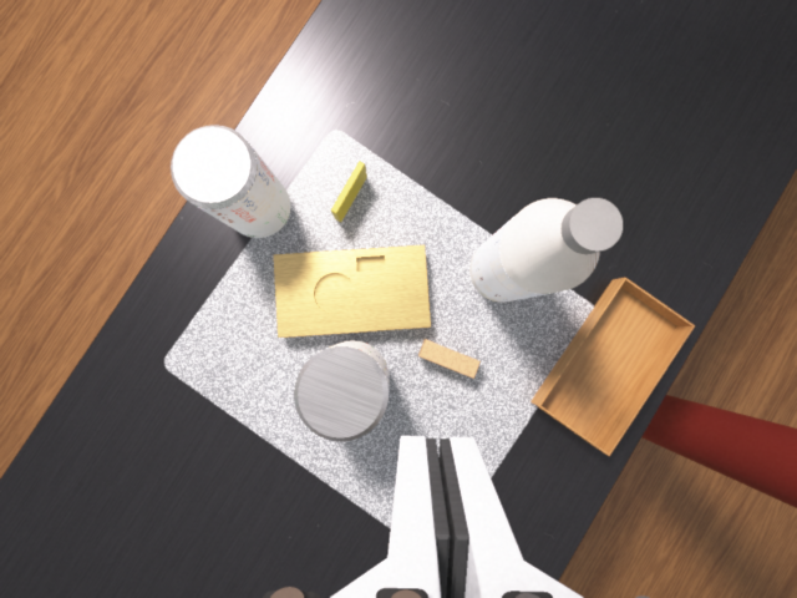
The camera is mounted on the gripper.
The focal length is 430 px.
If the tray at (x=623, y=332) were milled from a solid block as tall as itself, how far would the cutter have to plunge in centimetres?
2.3
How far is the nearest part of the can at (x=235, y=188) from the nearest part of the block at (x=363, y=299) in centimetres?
2.4
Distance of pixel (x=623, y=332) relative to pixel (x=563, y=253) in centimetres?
23.3
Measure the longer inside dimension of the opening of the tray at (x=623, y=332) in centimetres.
15.1
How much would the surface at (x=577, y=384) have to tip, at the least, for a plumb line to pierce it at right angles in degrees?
0
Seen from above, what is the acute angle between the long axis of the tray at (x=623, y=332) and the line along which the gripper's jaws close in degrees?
56
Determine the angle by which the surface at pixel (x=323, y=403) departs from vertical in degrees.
90
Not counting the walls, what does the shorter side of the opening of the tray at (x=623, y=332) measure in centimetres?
8.0
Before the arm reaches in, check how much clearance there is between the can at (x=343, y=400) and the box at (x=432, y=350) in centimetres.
3.3
